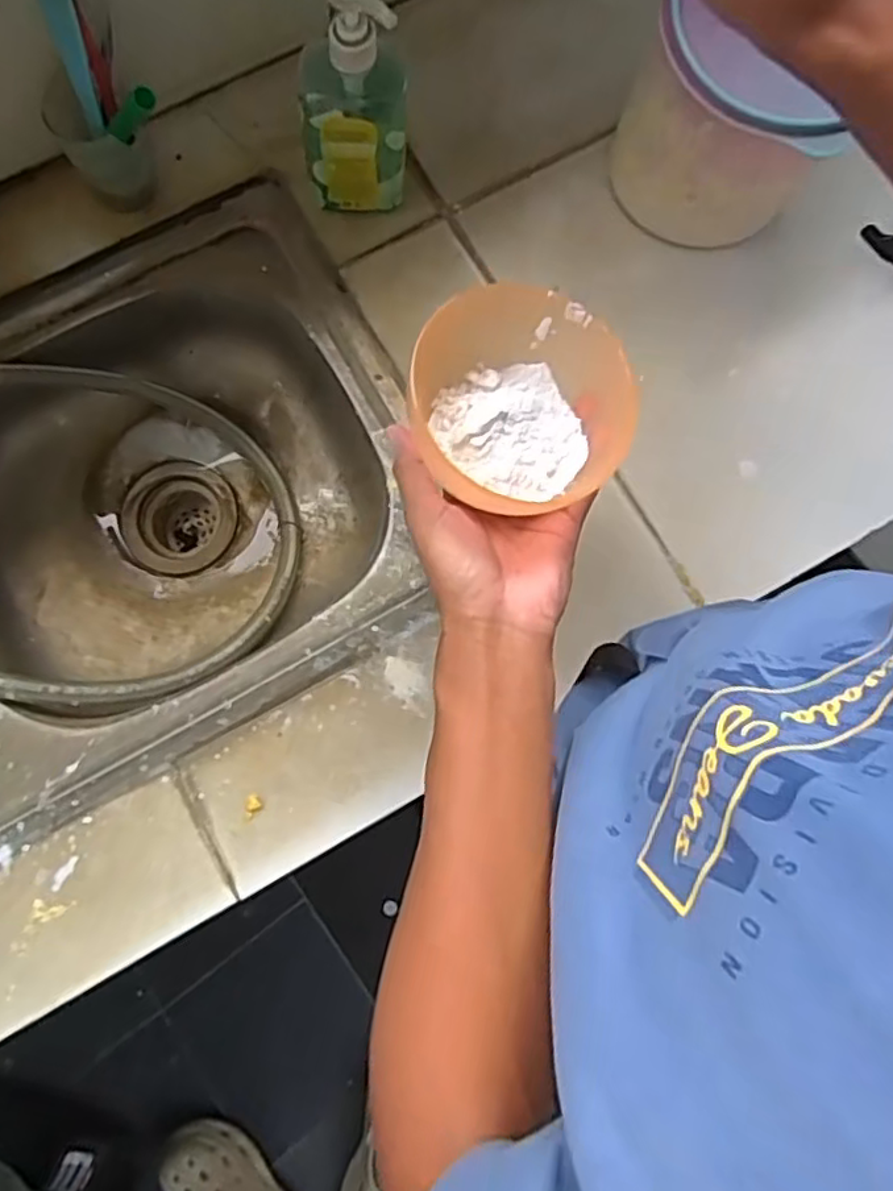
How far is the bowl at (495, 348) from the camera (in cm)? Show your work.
Opposite edges: (514, 283), (514, 518)
Real size ≈ 13.0 cm
Apparent size = 518 − 283 = 235 px
Focal length ≈ 740 px
Depth = focal length × real size / apparent size = 740 × 13.0 / 235 = 40.9 cm
